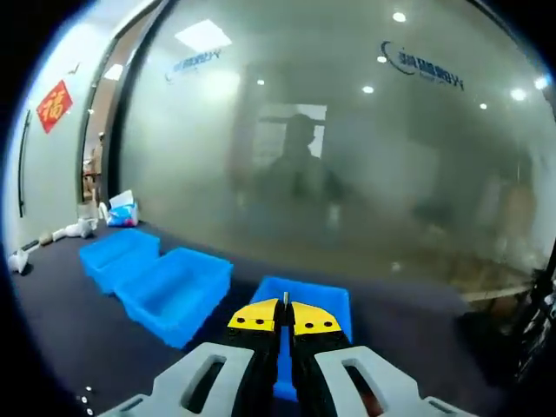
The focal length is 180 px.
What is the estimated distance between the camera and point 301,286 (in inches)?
9.73

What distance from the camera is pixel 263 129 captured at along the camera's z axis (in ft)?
1.18

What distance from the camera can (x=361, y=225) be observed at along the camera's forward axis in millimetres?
355

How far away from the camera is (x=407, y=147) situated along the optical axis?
295 mm

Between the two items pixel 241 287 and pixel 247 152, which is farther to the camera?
pixel 247 152

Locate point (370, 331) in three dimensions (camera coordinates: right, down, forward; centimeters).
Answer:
(12.5, 17.5, 21.4)

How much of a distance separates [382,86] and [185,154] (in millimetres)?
502

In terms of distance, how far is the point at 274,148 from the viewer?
0.36m

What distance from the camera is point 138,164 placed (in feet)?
1.58

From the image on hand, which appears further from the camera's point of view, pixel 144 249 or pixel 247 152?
pixel 247 152

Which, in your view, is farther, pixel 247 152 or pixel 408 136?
pixel 247 152

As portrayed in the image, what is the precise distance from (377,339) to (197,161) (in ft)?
1.72

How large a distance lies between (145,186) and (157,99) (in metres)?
0.30

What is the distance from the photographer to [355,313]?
0.843 ft

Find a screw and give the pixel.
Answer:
[286,297]

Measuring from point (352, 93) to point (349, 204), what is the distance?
0.23 meters

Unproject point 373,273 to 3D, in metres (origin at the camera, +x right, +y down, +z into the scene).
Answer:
(0.199, 0.134, 0.372)

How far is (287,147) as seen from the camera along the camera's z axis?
14.05 inches
